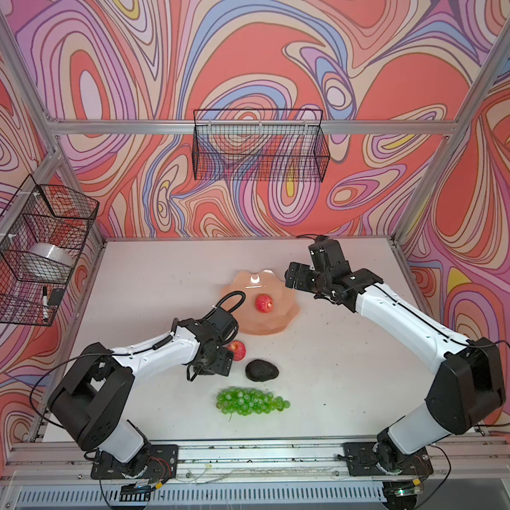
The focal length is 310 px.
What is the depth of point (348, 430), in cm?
81.6
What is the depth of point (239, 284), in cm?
104.9
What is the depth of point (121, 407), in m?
0.465
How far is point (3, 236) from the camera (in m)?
0.709
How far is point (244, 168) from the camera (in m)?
1.056
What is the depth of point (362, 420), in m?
0.821
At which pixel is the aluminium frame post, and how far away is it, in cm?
(472, 103), 86.4 cm
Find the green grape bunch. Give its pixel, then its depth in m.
(234, 400), 0.796 m
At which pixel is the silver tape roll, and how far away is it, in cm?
(60, 254), 75.0 cm
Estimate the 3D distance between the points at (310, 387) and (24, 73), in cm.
111.8
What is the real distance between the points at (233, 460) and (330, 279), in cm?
50.0
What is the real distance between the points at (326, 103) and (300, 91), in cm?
8.6
